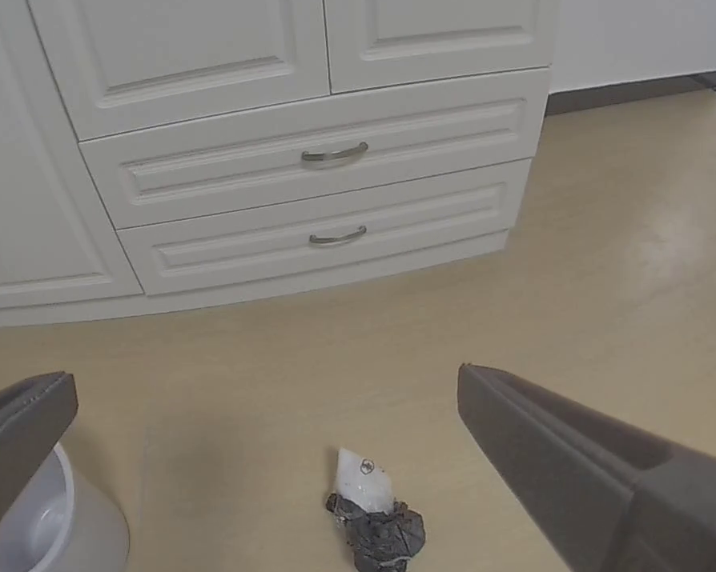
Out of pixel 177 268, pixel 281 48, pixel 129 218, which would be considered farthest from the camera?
pixel 177 268

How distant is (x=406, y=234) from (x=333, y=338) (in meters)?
0.248

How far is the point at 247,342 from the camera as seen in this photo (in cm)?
81.9

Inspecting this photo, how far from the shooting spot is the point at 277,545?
23.18 inches

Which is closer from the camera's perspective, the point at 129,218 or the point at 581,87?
the point at 129,218

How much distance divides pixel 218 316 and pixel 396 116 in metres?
0.540

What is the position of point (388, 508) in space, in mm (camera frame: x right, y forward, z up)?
(53, 585, -314)

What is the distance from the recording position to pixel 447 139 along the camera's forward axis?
689mm

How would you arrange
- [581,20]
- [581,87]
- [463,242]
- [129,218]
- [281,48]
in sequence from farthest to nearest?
[581,87] → [581,20] → [463,242] → [129,218] → [281,48]

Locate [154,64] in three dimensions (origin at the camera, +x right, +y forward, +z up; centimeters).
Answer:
(-26.7, 45.4, 29.1)

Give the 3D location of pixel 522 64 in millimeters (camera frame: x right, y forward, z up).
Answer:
(290, 617, 345)

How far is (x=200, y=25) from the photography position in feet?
1.428

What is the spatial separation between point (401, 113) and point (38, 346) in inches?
35.04

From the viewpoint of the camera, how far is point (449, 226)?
85.7 cm

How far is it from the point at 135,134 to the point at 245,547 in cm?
64.1

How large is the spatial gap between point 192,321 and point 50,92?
54.3 centimetres

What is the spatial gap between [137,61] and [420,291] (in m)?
0.704

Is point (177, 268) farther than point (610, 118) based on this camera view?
No

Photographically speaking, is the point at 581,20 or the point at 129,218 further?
the point at 581,20

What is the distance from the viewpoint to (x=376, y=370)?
2.599ft

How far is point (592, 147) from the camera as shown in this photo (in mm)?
1278

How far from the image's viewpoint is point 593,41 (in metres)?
1.246

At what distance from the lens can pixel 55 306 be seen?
2.487 feet
